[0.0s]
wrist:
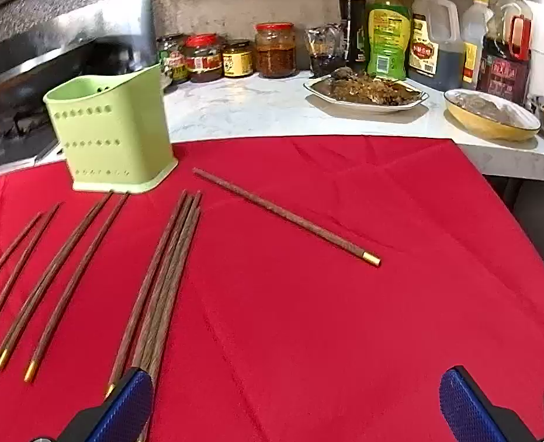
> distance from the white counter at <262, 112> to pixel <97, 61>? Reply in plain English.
That's roughly 56.5 cm.
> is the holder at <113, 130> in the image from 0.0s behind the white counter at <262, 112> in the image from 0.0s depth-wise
no
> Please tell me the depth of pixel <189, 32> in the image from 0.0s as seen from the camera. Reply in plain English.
About 80.0 cm.
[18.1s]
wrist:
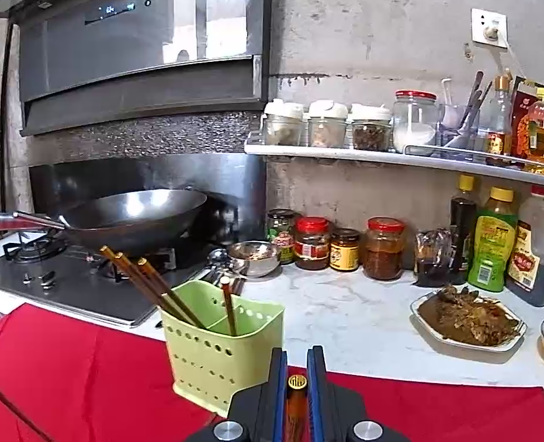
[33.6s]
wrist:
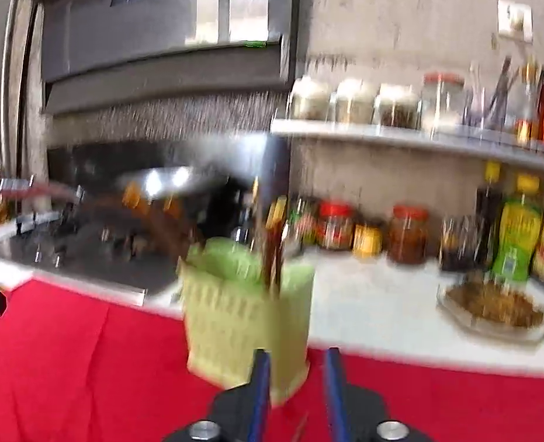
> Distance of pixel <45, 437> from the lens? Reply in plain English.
Around 26.9 cm.
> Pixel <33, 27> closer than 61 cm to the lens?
no
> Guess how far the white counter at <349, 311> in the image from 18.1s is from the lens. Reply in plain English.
About 65.3 cm.
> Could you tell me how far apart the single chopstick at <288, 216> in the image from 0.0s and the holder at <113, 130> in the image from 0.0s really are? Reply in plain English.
roughly 21.7 cm
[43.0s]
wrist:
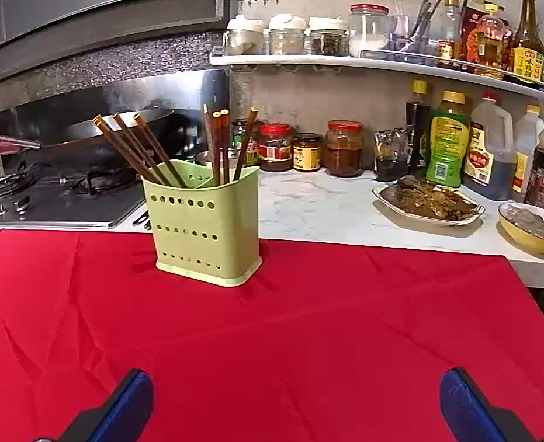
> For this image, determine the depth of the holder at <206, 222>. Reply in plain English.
Approximately 42.3 cm.
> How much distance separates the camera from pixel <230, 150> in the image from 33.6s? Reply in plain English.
About 91.9 cm.
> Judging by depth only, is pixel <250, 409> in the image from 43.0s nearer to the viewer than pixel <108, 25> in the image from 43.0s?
yes
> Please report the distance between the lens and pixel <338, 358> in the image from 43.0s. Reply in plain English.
It's about 33.1 cm away.
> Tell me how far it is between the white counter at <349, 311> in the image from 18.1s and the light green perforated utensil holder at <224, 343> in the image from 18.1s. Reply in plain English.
About 35.9 cm, straight-line.
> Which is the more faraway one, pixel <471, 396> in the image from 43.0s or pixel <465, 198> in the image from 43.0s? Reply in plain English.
That would be pixel <465, 198> in the image from 43.0s.
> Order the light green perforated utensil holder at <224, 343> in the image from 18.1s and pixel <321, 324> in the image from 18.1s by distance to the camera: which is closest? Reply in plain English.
The light green perforated utensil holder at <224, 343> in the image from 18.1s is closer to the camera.
